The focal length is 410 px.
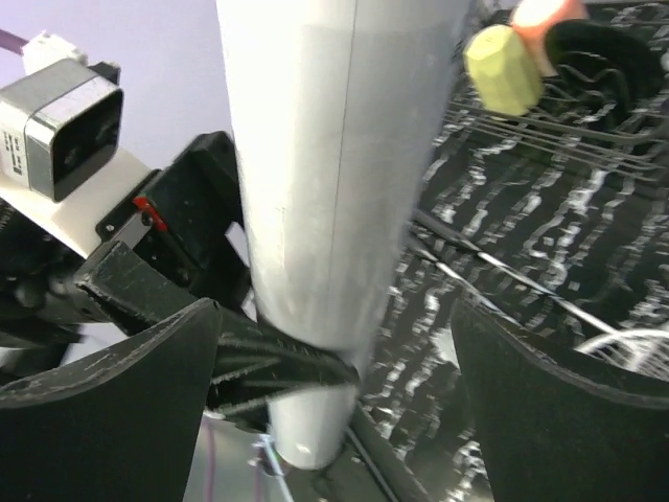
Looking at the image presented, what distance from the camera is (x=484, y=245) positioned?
0.56 meters

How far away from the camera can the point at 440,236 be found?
0.62 m

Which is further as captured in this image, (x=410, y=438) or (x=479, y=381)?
(x=410, y=438)

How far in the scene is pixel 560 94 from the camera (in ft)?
1.87

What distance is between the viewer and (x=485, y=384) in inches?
4.50

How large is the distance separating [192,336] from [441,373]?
45.1 centimetres

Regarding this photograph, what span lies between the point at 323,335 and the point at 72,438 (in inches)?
4.76

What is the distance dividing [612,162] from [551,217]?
94mm

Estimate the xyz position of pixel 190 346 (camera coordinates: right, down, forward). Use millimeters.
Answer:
(-43, 27, 119)

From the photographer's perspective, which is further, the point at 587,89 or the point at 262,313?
the point at 587,89

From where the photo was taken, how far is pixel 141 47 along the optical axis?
1.954ft

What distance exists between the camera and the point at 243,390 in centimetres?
18.7

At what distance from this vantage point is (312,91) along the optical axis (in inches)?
4.16

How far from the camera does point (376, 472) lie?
0.51 metres

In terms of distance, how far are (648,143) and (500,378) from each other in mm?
523

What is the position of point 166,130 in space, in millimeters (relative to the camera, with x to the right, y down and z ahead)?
(-278, -202, 657)

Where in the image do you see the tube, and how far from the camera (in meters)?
(324,157), 0.118 meters

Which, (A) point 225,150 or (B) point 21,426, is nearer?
(B) point 21,426
